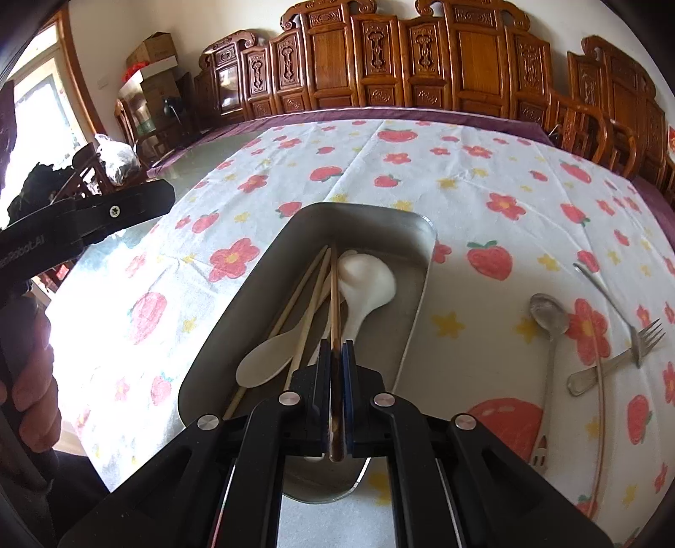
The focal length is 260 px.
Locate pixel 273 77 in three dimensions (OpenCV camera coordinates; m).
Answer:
(-0.346, -1.151, 1.072)

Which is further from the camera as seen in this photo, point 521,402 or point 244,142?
point 244,142

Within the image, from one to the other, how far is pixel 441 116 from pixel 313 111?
626 mm

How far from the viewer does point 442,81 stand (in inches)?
31.52

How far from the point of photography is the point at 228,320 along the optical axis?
171mm

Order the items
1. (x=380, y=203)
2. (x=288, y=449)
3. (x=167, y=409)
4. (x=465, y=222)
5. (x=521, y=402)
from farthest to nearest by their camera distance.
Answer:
(x=380, y=203) → (x=465, y=222) → (x=167, y=409) → (x=521, y=402) → (x=288, y=449)

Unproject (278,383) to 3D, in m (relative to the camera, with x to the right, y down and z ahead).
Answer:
(-0.043, 0.075, 0.184)

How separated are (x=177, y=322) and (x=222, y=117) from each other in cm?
169.9

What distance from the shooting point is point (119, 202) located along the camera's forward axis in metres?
0.080

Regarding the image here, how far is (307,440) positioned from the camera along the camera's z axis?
0.214 feet

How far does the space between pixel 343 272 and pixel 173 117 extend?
184.6 cm

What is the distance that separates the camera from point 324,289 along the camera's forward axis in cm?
22.6

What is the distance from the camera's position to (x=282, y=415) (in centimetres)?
7.0

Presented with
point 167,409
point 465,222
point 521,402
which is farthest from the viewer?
point 465,222

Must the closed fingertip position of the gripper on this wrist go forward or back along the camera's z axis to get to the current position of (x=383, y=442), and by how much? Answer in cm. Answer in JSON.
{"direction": "back", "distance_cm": 6.4}

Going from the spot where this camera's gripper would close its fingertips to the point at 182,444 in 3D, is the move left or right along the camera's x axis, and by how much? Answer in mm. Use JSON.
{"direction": "left", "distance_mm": 45}

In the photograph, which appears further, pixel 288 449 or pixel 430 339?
pixel 430 339

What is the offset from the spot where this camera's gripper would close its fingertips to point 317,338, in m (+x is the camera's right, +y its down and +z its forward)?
(-0.016, 0.006, 0.073)

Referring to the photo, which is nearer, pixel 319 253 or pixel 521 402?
pixel 521 402

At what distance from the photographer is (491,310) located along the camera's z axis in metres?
0.189

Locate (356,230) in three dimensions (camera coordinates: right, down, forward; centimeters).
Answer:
(1.9, -5.0, 23.5)

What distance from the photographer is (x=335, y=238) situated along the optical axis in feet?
0.826

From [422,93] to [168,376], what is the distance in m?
1.286

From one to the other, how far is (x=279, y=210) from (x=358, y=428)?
309mm

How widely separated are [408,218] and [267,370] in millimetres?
159

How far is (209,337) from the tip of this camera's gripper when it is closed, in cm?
8.9

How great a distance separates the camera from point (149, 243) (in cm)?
36.9
